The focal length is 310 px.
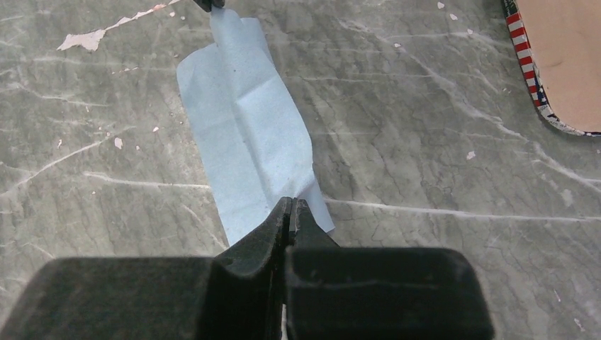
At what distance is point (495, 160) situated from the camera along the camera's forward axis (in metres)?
0.17

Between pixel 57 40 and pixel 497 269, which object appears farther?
pixel 57 40

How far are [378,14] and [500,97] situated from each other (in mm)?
88

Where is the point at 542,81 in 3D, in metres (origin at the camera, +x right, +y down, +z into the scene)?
(0.121, -0.045, 0.156)

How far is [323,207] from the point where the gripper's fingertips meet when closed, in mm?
32

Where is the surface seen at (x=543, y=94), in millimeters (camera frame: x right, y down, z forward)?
(120, -38, 154)

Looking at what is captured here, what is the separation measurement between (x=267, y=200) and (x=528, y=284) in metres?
0.15

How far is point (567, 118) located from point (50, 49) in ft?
1.10

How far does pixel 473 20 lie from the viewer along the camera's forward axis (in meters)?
0.18

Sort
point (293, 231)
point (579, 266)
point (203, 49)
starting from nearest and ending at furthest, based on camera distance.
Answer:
point (293, 231)
point (579, 266)
point (203, 49)

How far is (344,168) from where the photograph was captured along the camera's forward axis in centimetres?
18.6

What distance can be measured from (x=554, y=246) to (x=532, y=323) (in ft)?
0.14

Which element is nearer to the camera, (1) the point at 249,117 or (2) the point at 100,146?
(1) the point at 249,117

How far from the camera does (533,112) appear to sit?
0.569ft

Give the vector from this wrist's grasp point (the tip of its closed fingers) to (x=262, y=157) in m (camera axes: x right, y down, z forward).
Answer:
(-0.019, -0.025, 0.023)

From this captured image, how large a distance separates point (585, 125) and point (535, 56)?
1.69 inches

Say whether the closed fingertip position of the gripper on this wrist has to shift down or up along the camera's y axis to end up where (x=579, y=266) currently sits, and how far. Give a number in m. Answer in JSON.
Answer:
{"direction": "down", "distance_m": 0.034}

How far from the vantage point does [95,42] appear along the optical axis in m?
0.22

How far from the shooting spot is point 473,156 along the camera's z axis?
176mm

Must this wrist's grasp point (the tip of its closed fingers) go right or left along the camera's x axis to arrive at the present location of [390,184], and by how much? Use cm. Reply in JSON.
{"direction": "right", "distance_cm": 5.6}

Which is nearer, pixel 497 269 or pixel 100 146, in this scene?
pixel 497 269

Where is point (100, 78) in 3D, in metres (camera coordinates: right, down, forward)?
(-0.146, -0.064, 0.217)

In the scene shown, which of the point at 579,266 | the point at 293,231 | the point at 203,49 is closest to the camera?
the point at 293,231

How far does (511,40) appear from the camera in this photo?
0.18 meters

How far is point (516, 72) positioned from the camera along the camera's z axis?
17.7 centimetres

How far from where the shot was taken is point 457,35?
0.602ft

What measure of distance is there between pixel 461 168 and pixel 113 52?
245mm
